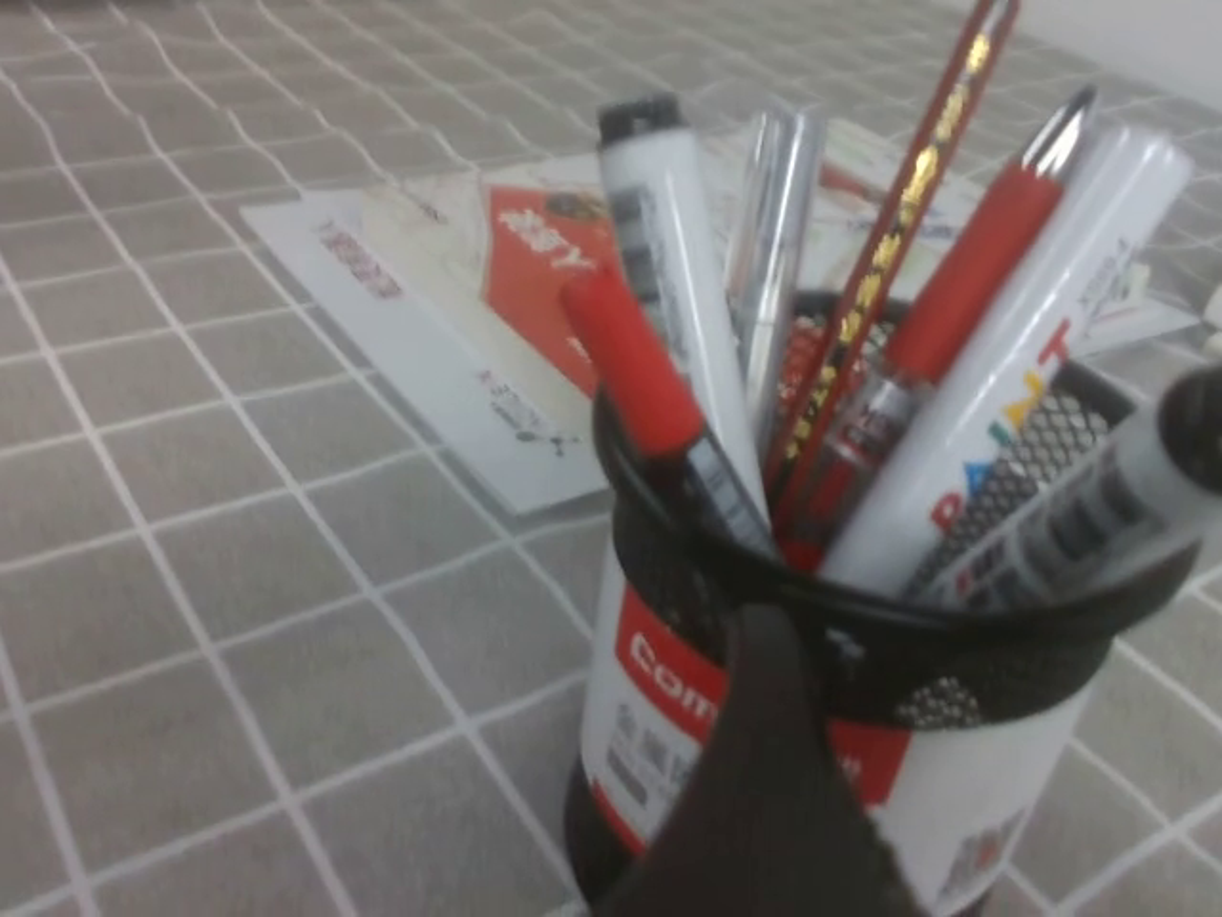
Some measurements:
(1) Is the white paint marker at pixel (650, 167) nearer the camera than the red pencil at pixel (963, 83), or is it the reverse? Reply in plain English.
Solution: It's the white paint marker.
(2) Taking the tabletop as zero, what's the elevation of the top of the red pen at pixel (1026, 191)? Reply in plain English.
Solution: Its top is 132 mm up.
